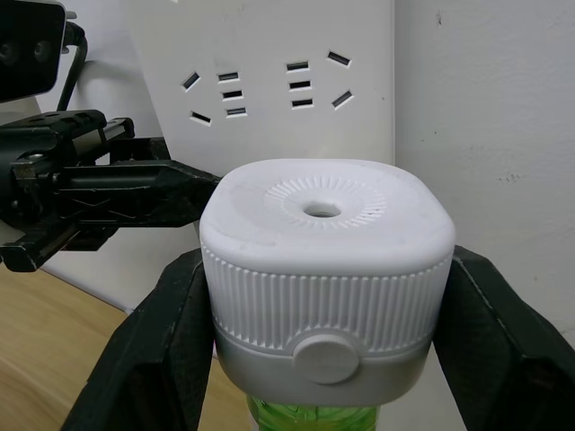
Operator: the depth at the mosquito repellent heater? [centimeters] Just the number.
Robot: 6.4
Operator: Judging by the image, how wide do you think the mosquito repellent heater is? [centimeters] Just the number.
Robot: 5.0
